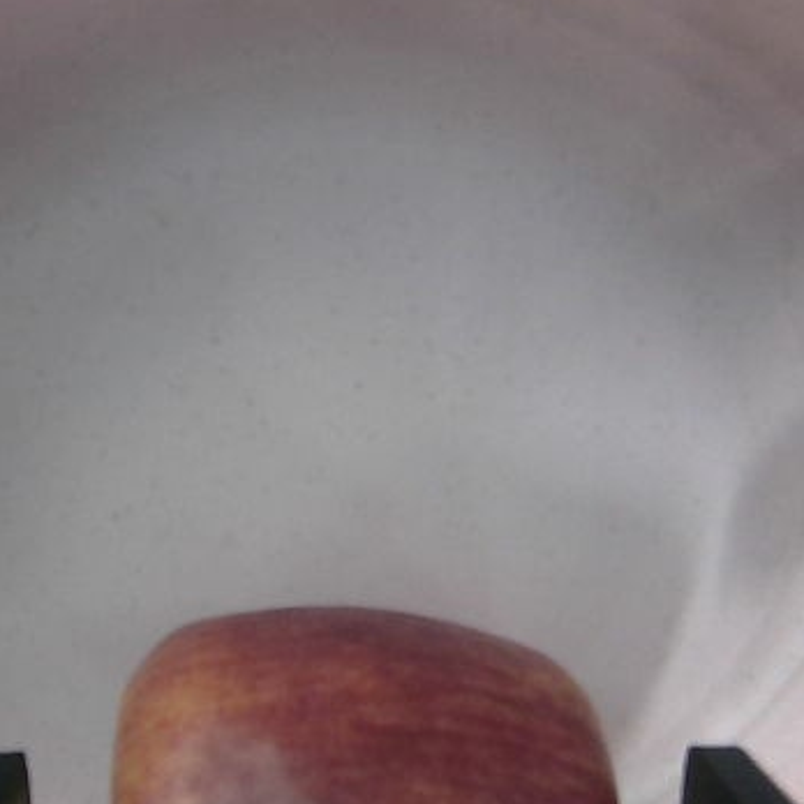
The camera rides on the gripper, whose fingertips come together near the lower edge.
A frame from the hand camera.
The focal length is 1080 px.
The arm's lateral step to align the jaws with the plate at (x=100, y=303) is 3.6 cm to the left.
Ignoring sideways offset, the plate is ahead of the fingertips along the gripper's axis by 0.5 cm.
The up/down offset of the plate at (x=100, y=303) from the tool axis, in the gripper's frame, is 6.8 cm up.
